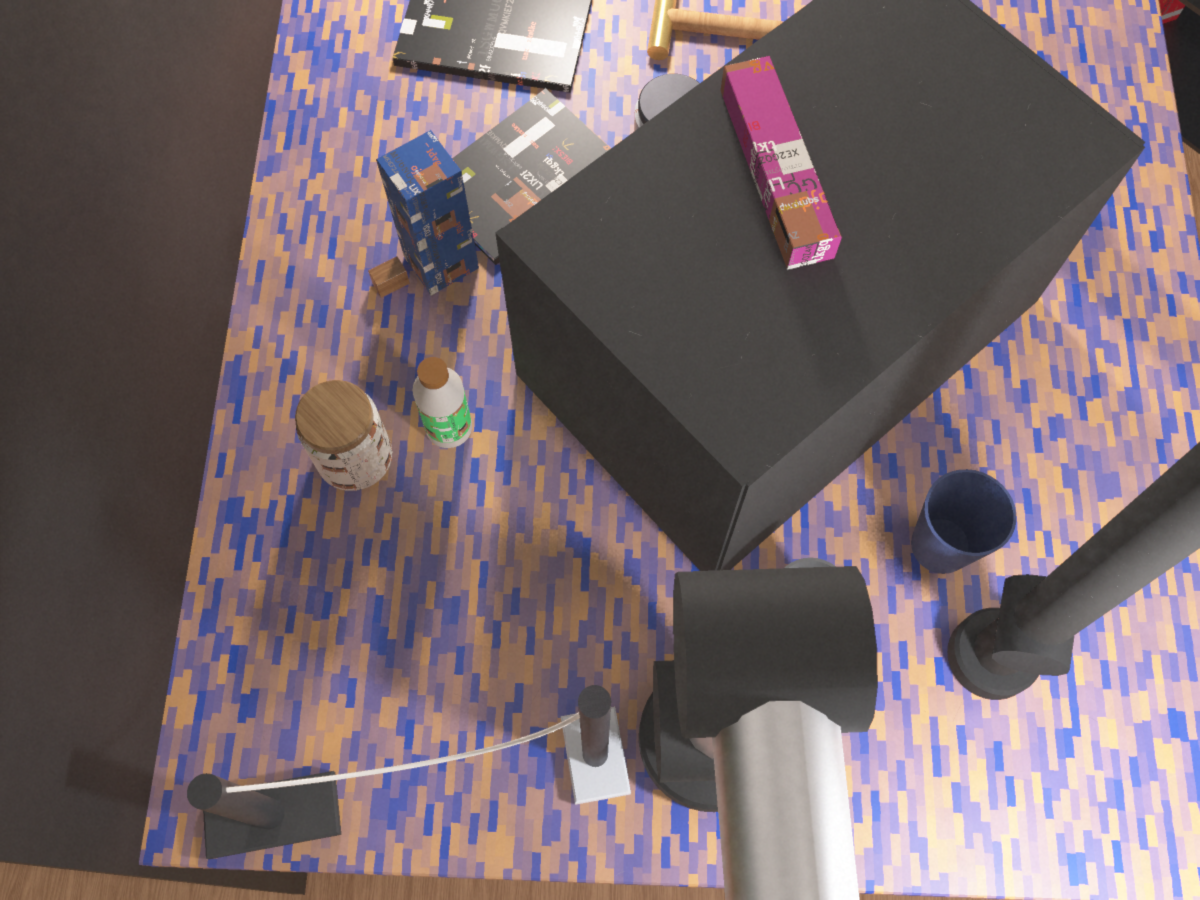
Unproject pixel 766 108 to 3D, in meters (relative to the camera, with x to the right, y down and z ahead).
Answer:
(0.150, -0.307, 1.090)

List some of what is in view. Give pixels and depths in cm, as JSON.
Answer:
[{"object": "jar", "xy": [343, 435], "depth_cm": 120.5}, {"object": "block", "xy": [389, 276], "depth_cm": 137.3}]

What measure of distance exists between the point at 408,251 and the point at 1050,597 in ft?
2.535

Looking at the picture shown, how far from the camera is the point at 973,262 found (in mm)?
1074

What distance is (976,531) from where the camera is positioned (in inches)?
49.77

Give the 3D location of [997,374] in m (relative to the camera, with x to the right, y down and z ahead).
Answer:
(0.446, -0.085, 1.362)

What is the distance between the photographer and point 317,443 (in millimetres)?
1202

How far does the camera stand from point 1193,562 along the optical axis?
1.282 meters

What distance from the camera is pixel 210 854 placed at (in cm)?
115.8

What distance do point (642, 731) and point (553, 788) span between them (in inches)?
4.18

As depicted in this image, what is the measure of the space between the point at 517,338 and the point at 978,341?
1.620 feet

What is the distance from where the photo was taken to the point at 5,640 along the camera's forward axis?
896 mm

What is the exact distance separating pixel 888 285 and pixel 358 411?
0.528 meters

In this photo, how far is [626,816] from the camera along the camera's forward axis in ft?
3.892

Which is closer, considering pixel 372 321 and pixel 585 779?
pixel 585 779

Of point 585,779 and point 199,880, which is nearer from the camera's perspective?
point 585,779

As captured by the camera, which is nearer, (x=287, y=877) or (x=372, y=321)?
(x=372, y=321)

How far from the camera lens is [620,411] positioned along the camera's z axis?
113.3cm
